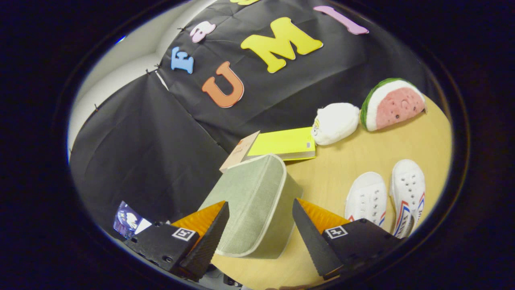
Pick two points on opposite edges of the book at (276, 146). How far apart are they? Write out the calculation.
True size ≈ 26.1 cm
Edges: (249, 150), (314, 142)
Size in pixels = √((314 - 249)² + (150 - 142)²) = 65 px
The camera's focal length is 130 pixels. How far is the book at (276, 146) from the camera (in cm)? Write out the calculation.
Depth = focal length × true size / size in pixels = 130 × 26.1 / 65 = 52.2 cm
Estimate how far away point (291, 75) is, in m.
0.513
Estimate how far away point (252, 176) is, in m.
0.274
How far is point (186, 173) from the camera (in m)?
0.826
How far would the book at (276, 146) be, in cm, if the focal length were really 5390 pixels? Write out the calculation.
Depth = focal length × true size / size in pixels = 5390 × 26.1 / 65 = 2164.3 cm
